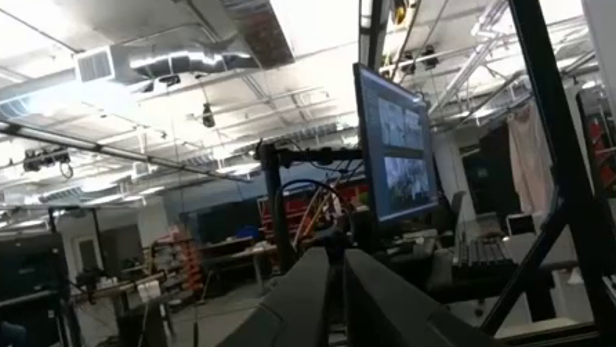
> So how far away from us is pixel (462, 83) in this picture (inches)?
The camera is 183.5 in from pixel (462, 83).
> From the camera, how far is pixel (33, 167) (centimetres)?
Roughly 448.5 cm.
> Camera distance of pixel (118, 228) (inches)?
It's roughly 179.2 in from the lens.
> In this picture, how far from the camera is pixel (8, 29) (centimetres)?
Close to 307.8 cm.
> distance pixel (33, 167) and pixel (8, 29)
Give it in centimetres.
Straight line: 184.4 cm.
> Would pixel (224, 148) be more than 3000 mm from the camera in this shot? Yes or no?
Yes.
